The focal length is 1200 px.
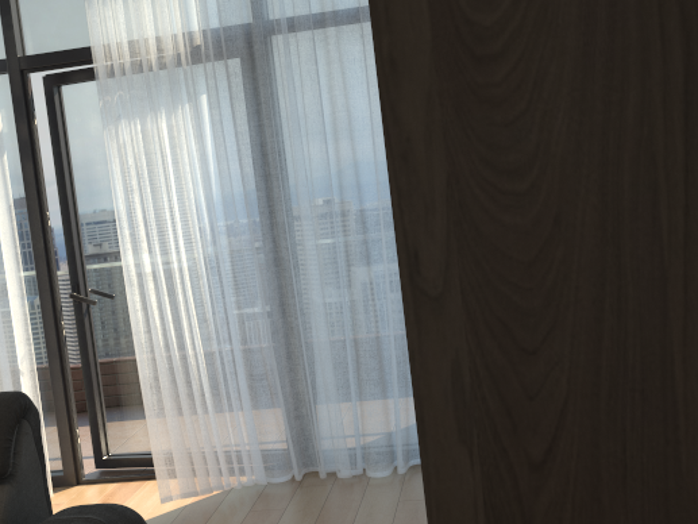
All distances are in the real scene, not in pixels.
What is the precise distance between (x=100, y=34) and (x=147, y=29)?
0.21 metres

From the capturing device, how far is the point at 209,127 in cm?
532

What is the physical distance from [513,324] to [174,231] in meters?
4.47

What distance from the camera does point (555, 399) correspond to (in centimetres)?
79

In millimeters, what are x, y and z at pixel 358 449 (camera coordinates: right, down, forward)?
(40, 824, 5284)

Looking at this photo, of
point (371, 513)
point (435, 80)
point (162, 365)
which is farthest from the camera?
point (162, 365)

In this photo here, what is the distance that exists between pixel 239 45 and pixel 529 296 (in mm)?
4511

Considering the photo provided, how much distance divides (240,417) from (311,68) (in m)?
1.56

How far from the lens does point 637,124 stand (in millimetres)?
766

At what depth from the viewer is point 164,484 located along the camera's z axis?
4.96 m

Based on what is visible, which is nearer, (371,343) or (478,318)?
(478,318)

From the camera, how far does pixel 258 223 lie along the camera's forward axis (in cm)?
521

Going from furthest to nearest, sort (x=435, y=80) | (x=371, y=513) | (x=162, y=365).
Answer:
(x=162, y=365) > (x=371, y=513) > (x=435, y=80)

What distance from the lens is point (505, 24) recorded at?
770 mm

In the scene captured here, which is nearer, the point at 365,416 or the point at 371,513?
the point at 371,513

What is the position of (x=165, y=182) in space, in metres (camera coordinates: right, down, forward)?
(-0.80, -0.34, 5.17)

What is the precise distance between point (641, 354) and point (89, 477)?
5.35m

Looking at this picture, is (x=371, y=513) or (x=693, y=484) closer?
(x=693, y=484)

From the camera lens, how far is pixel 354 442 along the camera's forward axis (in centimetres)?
528

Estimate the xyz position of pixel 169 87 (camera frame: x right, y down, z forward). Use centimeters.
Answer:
(-79, -77, 524)

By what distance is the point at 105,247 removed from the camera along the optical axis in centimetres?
579

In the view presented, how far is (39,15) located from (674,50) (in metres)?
5.17

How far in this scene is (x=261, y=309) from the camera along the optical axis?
5.34 metres
